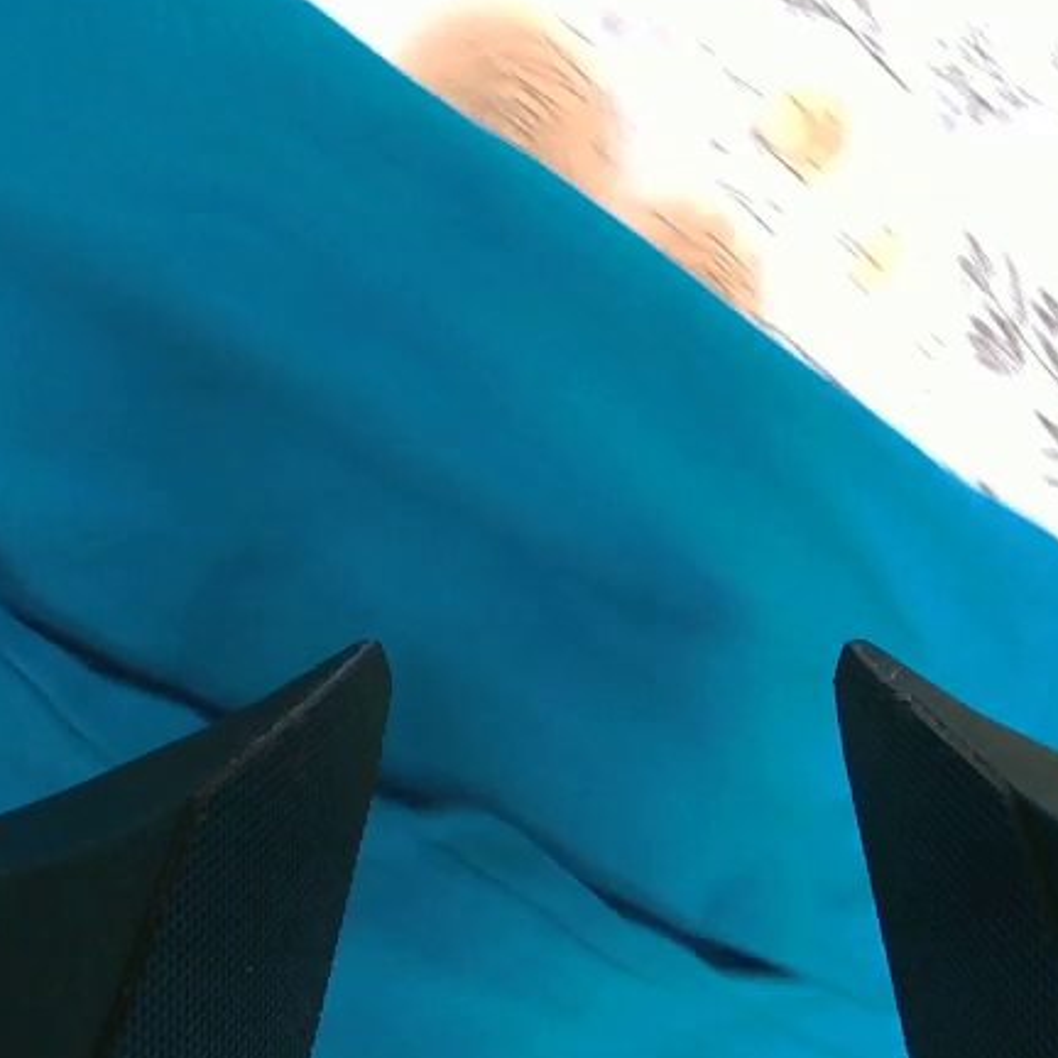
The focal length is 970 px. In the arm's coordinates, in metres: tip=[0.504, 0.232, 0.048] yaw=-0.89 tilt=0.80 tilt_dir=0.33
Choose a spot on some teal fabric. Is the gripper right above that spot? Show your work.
Teal fabric: pixel (238, 368)
Where the gripper would land: (562, 625)
Offset right in the picture ≈ -0.052 m
Offset up in the picture ≈ 0.046 m
Picture right, in the arm's axes = (cos(yaw), sin(yaw)) = (cos(-0.89), sin(-0.89)) = (0.629, -0.777)
Picture up, in the arm's axes = (-sin(yaw), cos(yaw)) = (0.777, 0.629)
Move = offset right × picture right + offset up × picture up = -0.052 × (0.629, -0.777) + 0.046 × (0.777, 0.629) = (0.003, 0.069) m
New position = tip + move = (0.504, 0.232) + (0.003, 0.069) = (0.507, 0.301) m
Length of the move = √(0.003² + 0.069²) = 0.069 m
Lined up (within 0.02 m)? 0.069 ≥ 0.02, so no
